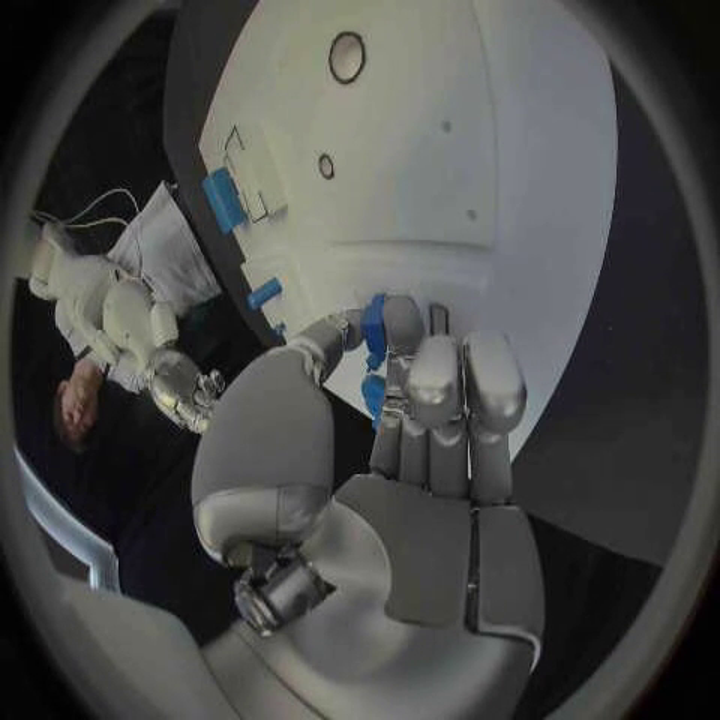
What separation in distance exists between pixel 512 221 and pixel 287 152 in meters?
0.139

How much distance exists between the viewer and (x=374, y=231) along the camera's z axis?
103 millimetres

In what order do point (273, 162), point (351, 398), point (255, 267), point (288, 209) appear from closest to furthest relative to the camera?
1. point (273, 162)
2. point (288, 209)
3. point (255, 267)
4. point (351, 398)

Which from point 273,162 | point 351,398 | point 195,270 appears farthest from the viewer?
point 195,270

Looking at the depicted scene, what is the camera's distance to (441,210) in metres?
0.075

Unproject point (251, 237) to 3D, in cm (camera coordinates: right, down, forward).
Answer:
(-13.9, -12.2, 21.6)

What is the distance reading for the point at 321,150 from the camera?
0.090 meters

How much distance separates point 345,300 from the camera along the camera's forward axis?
164mm

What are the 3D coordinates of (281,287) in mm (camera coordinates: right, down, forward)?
(-89, -64, 209)

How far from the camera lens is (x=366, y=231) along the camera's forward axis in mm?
106

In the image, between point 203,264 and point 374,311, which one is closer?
point 374,311

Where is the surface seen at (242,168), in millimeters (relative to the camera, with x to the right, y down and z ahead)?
(-99, -126, 123)

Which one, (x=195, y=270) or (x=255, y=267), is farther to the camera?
(x=195, y=270)

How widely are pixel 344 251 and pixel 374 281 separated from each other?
0.093 feet

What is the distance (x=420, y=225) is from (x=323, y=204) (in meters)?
0.066

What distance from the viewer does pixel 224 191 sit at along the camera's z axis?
161mm

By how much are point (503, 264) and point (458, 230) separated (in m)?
0.024

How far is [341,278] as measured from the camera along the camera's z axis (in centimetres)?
15.2

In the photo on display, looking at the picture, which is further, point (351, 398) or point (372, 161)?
point (351, 398)

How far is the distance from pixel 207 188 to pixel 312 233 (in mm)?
149

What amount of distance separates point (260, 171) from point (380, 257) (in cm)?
11.0

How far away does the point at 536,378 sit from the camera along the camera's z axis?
0.301ft

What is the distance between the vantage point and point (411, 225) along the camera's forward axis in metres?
0.088
